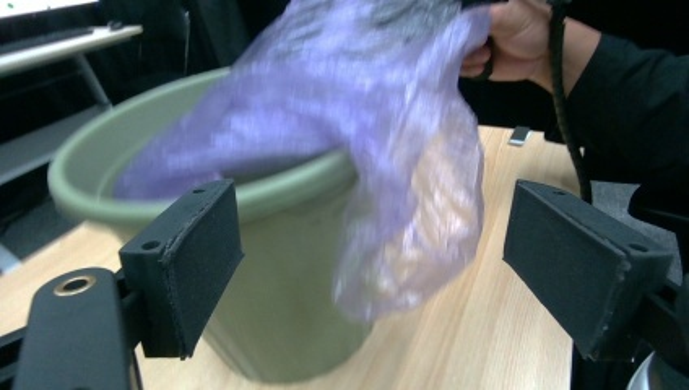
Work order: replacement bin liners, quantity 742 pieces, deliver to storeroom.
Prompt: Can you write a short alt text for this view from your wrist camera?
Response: Hand holding purple plastic over a green container

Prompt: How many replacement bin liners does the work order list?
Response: The work order lists 742 pieces.

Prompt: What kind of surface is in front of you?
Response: It is a light wood-grain tabletop.

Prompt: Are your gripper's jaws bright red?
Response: No, the gripper's jaws are black.

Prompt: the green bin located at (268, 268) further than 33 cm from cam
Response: No

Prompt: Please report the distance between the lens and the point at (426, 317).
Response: 31.3 cm.

